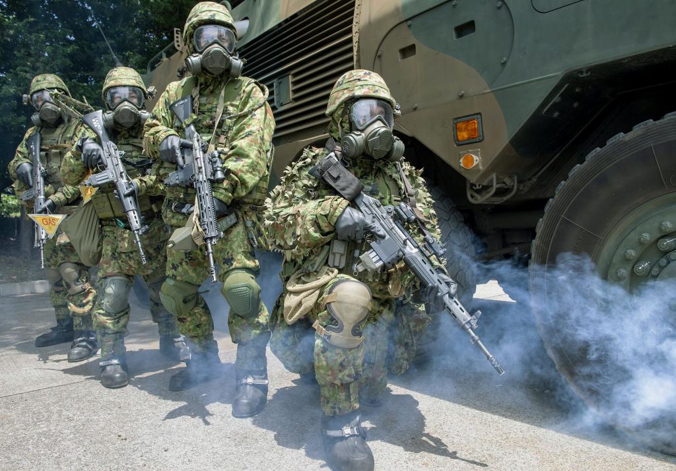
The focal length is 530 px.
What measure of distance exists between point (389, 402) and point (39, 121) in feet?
12.6

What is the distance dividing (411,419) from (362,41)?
2.21 metres

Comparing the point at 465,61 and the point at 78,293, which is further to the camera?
the point at 78,293

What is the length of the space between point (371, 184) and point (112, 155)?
76.5 inches

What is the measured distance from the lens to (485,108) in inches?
103

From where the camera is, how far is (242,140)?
291 centimetres

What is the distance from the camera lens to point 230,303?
9.34ft

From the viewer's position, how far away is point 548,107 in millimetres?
2430

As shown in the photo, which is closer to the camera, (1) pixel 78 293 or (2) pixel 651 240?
(2) pixel 651 240

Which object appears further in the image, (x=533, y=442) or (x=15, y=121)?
(x=15, y=121)

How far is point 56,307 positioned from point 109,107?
6.13 ft

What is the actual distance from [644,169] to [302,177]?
1.47 meters

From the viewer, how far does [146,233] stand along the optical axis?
369 centimetres

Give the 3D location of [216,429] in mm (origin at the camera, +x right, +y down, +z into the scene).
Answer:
(-590, 943, 2576)

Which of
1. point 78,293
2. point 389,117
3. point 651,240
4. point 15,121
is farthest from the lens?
point 15,121

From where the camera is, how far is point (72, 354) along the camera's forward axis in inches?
152

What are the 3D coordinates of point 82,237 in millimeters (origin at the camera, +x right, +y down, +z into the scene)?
(-1832, 12, 3791)

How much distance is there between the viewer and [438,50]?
2.82m

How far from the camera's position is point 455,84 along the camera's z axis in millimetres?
2754

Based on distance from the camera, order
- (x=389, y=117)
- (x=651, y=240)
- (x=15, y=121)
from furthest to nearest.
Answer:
(x=15, y=121)
(x=389, y=117)
(x=651, y=240)

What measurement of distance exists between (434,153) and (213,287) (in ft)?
10.4

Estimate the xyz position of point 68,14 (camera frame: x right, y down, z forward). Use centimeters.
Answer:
(-451, -372, 888)

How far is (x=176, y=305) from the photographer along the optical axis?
10.0ft
